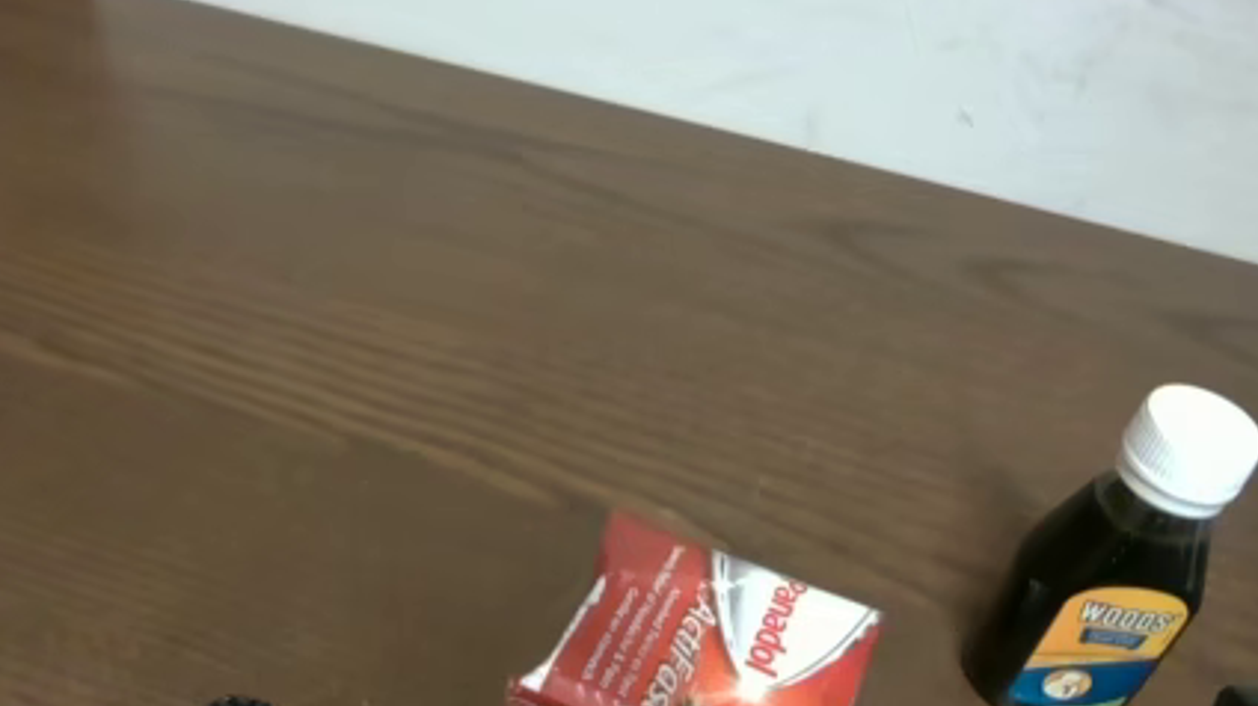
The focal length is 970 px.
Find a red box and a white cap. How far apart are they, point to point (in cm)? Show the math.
Red box: pixel (689, 683), depth ≈ 24.7 cm
White cap: pixel (1194, 449), depth ≈ 23.3 cm
Gap across the image ≈ 13.7 cm
Depth gap = 24.7 - 23.3 = 1.4 cm
Distance = √(gap across the image² + depth gap²) = √(13.7² + 1.4²) = 13.8 cm
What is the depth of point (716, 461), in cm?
36.8
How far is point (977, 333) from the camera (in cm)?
46.9
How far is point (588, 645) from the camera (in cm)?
25.0
